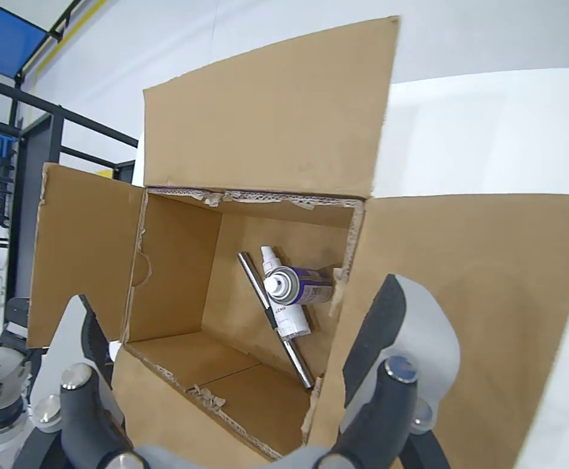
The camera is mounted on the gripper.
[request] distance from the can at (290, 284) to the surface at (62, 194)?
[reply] roughly 0.287 metres
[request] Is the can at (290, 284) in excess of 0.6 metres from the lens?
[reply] No.
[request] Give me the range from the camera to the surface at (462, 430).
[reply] That's 0.176 metres.
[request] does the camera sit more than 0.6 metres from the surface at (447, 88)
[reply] No.
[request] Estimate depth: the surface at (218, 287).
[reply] 0.490 metres or so.
